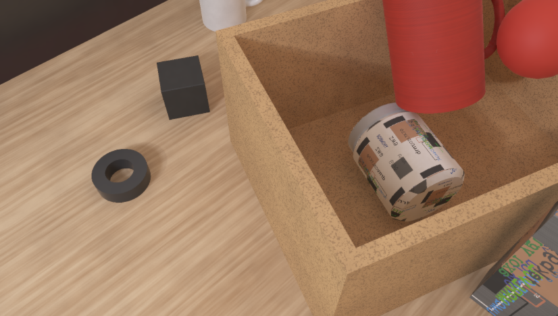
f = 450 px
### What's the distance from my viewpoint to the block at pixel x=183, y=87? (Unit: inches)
21.6 inches.

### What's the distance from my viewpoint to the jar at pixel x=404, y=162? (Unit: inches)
17.6 inches.

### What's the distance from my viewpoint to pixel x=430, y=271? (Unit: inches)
15.1 inches.

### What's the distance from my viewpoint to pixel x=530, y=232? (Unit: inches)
14.6 inches.

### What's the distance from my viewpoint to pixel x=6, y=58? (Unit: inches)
26.1 inches.

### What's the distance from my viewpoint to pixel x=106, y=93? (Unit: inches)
24.2 inches.

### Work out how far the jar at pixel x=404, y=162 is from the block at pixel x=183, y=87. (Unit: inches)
10.8 inches.

